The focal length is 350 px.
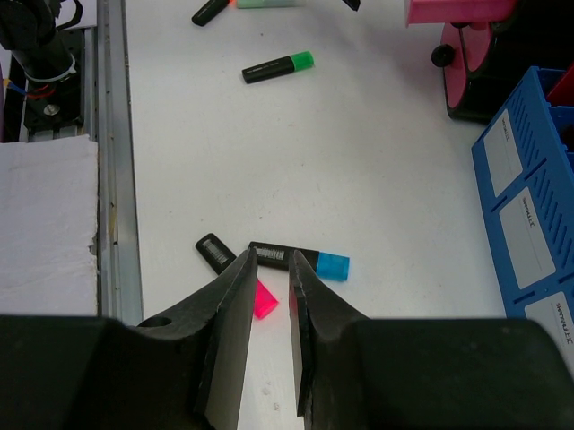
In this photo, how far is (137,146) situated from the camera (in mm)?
440

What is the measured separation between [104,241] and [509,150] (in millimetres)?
446

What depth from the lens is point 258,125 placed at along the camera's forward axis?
0.463 meters

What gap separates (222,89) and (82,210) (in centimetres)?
24.6

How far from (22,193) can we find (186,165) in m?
0.187

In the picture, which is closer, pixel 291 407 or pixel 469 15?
pixel 291 407

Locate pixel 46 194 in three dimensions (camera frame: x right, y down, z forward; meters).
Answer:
(-0.277, -0.029, 0.399)

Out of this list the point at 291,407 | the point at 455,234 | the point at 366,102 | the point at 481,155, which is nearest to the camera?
the point at 291,407

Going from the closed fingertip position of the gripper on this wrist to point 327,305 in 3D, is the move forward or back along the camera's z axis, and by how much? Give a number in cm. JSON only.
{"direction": "back", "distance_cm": 6.0}

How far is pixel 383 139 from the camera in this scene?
18.07 inches

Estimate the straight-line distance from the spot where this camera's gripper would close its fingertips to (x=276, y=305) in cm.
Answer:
20.1

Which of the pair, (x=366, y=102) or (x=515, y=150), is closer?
(x=515, y=150)

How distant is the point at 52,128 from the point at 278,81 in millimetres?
308

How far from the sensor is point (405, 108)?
0.488 meters

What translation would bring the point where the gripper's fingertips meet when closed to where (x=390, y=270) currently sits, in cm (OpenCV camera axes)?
(11.5, 3.7, 22.1)

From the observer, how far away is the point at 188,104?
47.8 centimetres

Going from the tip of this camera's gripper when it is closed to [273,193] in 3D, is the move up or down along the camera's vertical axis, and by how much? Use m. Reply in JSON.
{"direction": "up", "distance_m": 0.047}

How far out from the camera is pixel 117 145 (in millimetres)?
454

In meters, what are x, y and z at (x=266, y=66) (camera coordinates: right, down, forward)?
(-0.029, -0.219, 0.498)

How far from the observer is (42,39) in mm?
430

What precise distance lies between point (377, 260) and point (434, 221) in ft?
0.286

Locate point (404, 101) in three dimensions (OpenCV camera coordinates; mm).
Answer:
(165, -168, 494)

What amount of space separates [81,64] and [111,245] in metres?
0.303

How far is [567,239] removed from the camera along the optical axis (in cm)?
28.0

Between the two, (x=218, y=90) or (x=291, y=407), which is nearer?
(x=291, y=407)

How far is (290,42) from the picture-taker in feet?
1.804

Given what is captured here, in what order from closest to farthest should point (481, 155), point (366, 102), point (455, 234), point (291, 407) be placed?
point (291, 407) → point (455, 234) → point (481, 155) → point (366, 102)
